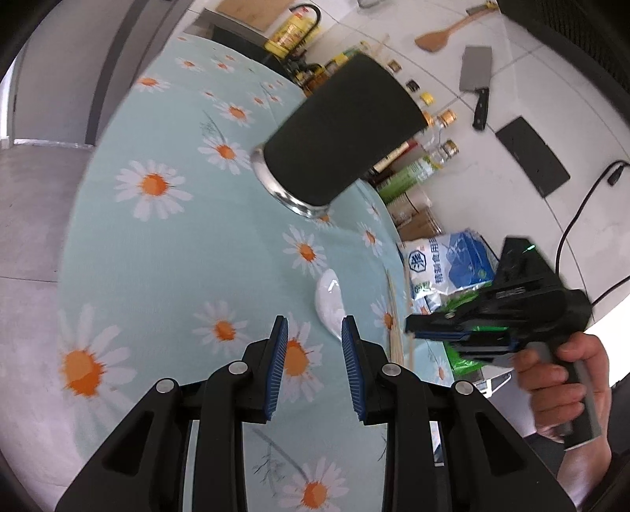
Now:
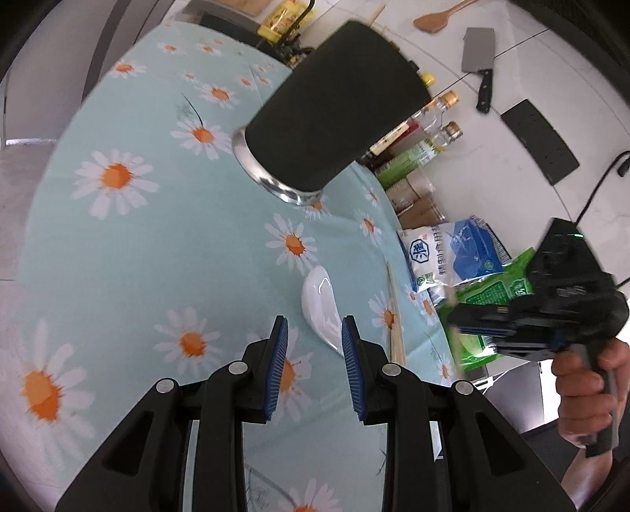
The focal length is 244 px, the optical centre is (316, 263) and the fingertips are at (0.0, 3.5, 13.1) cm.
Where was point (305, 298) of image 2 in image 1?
[318, 296]
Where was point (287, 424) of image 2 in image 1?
[302, 404]
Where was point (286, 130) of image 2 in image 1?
[300, 152]
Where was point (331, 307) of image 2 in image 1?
[339, 307]
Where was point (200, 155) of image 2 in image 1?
[224, 170]
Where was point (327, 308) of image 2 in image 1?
[336, 307]
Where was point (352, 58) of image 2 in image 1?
[358, 90]
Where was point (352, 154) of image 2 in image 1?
[357, 174]
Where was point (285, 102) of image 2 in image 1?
[300, 127]
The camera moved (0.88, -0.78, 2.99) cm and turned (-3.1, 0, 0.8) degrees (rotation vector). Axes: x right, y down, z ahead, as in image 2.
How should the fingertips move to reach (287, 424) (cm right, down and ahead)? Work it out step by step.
Same point in image 1: (302, 404)
Lens distortion: too large to triangulate
Estimated depth ~ 12.1 cm
Right of the camera ~ -1.7 cm
Down from the camera ~ 9.6 cm
Offset = (right, down, depth) - fingertips = (-1.7, 9.6, 12.1) - (0.0, 3.5, 13.1) = (-1.7, 6.1, -1.0) cm
Is that point where the fingertips would close? no
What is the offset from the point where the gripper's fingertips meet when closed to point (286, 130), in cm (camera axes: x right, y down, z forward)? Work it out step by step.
Same point in image 1: (300, 152)
Lens distortion: too large to triangulate
Estimated depth ~ 18.0 cm
Right of the camera ~ -2.5 cm
Down from the camera ~ -11.0 cm
Offset = (right, down, depth) - fingertips = (-2.5, -11.0, 18.0) - (0.0, 3.5, 13.1) = (-2.5, -14.5, 4.9) cm
Is that point where the fingertips would close? no
